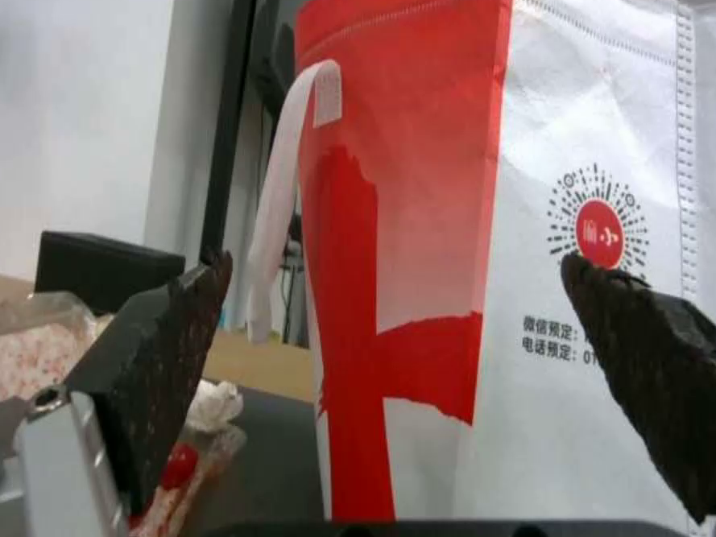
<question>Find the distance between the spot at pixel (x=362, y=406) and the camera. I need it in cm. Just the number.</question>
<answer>18.0</answer>
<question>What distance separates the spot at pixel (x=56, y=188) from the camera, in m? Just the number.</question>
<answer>0.788</answer>
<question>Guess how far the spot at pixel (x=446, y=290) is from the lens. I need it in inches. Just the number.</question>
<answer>6.3</answer>
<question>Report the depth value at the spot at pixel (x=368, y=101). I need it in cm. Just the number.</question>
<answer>18.5</answer>
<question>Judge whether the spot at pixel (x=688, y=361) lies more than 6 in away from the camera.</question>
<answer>No.</answer>
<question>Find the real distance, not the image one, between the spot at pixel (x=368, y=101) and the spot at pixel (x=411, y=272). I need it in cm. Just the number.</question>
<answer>6.5</answer>
